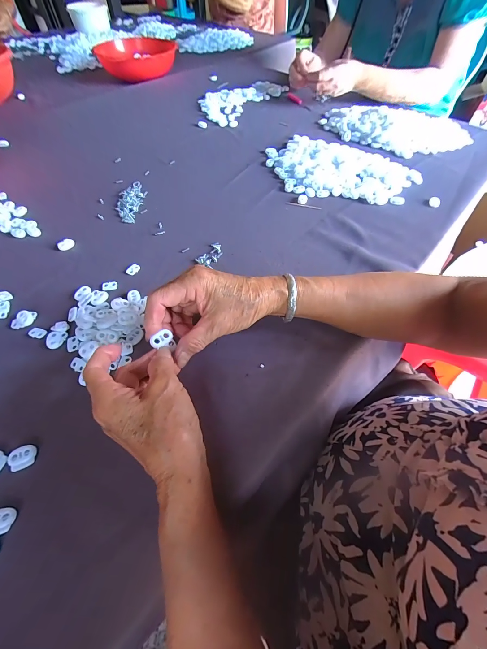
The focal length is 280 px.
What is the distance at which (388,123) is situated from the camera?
61.9 cm

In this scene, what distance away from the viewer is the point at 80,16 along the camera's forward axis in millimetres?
1130

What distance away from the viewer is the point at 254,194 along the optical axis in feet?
1.667

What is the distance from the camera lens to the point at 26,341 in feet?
1.064

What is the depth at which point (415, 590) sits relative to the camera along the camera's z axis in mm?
165

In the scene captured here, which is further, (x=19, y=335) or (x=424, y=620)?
(x=19, y=335)

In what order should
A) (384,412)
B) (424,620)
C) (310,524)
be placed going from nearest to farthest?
(424,620) < (310,524) < (384,412)

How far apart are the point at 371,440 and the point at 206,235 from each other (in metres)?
0.343

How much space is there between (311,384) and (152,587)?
216mm

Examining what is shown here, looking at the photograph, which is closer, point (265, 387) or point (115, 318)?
point (265, 387)

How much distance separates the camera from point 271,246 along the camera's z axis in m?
0.423

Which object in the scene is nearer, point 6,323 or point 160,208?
point 6,323

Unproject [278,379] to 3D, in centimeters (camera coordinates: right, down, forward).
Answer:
(3.8, 6.0, 30.5)

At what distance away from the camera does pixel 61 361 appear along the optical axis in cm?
31.3

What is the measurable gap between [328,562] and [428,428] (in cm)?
14.6

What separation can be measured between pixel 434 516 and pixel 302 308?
0.638 feet

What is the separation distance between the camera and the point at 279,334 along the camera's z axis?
1.087 ft

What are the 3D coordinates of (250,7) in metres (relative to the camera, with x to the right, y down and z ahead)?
(0.028, -1.374, 1.220)

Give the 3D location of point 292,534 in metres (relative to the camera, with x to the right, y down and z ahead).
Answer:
(0.049, 0.211, 0.283)

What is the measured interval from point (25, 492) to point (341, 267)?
432mm

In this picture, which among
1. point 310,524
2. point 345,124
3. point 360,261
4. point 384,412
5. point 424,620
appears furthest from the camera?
point 345,124

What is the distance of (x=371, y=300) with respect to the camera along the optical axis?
298mm

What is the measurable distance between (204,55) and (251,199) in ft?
3.111
